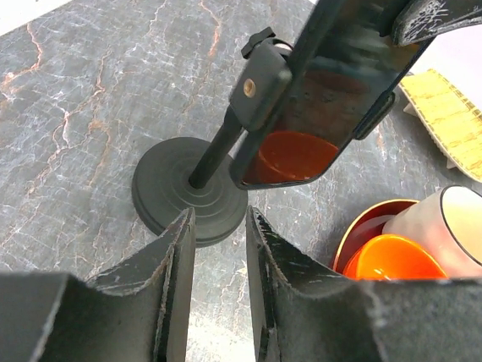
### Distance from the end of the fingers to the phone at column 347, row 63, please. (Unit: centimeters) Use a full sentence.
The phone at column 347, row 63 sits 9.3 cm from the gripper's fingertips.

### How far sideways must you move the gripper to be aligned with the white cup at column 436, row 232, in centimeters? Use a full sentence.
The lateral shift required before the jaws line up with the white cup at column 436, row 232 is 19.8 cm to the right.

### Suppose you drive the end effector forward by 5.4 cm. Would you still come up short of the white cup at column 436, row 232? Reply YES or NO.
YES

